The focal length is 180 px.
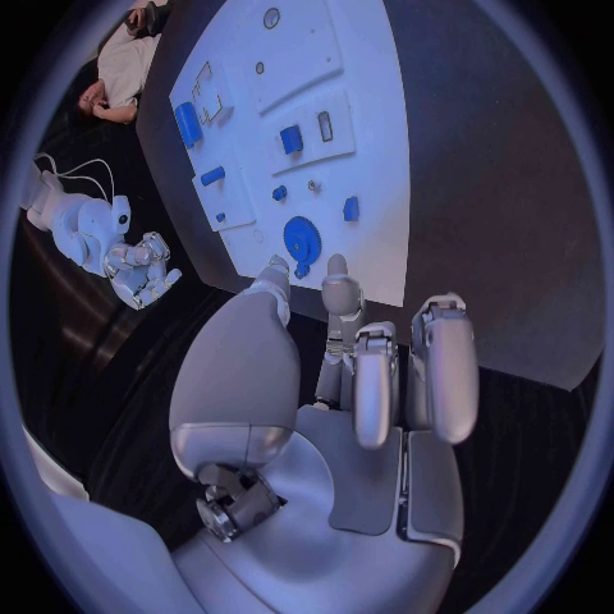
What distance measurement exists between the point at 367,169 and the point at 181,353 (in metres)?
1.08

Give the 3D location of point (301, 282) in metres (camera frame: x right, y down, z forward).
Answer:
(-0.017, -0.037, 0.308)

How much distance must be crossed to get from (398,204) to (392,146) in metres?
0.05

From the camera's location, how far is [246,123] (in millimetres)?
175

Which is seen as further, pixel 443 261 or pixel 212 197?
pixel 212 197

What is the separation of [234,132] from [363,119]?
0.609 ft

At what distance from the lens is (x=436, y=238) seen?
0.15 m

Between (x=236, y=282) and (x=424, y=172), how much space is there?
468 mm

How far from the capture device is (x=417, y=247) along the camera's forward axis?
16.8 cm

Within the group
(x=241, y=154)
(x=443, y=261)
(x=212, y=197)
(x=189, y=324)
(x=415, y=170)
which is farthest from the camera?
(x=189, y=324)

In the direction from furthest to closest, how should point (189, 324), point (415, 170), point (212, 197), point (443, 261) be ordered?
point (189, 324), point (212, 197), point (443, 261), point (415, 170)

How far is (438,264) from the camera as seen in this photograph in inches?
6.43

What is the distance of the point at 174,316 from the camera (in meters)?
0.99

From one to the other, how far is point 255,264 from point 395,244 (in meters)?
0.28

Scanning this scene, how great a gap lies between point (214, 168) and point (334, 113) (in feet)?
0.72

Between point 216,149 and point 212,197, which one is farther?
point 212,197

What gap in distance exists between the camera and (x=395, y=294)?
0.22 m

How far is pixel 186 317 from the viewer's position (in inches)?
40.58

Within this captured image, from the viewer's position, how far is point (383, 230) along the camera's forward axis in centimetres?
17.9

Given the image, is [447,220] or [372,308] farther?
[372,308]

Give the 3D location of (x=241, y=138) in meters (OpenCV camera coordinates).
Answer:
(-0.100, -0.195, 0.193)

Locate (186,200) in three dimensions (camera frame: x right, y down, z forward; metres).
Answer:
(-0.338, -0.235, 0.367)

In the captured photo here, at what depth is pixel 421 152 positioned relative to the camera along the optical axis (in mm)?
115
